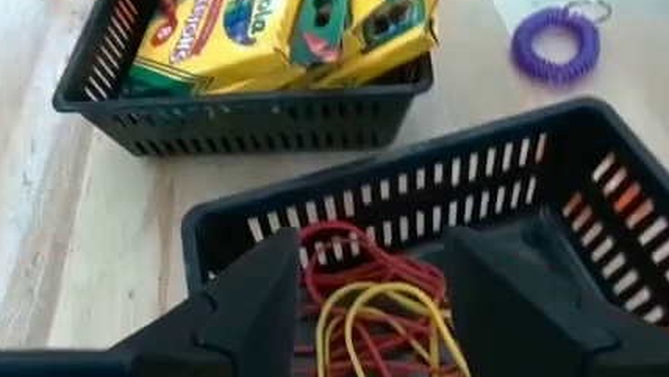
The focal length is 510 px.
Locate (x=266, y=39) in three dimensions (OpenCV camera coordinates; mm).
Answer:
(-27, -60, 199)

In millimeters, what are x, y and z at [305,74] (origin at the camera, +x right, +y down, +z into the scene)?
(-12, -48, 209)

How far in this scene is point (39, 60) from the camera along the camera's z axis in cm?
30.0

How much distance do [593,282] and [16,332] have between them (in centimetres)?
23.2

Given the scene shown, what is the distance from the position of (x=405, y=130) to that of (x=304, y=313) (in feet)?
0.342

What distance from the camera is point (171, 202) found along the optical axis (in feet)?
0.772

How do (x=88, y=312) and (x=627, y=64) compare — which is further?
(x=627, y=64)

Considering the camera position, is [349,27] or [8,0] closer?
[349,27]

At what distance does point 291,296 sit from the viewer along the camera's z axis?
0.091 m

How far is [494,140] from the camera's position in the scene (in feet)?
0.606

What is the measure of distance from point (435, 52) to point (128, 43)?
0.540 ft

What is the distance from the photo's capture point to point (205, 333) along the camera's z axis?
62 mm

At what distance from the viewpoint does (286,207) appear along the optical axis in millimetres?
176

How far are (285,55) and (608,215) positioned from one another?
0.135 m

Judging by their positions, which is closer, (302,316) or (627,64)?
(302,316)

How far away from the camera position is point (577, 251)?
0.207 m

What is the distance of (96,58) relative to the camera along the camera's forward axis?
0.227 meters

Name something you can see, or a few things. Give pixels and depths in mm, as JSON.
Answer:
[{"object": "purple coil", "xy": [554, 41], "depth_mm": 277}]
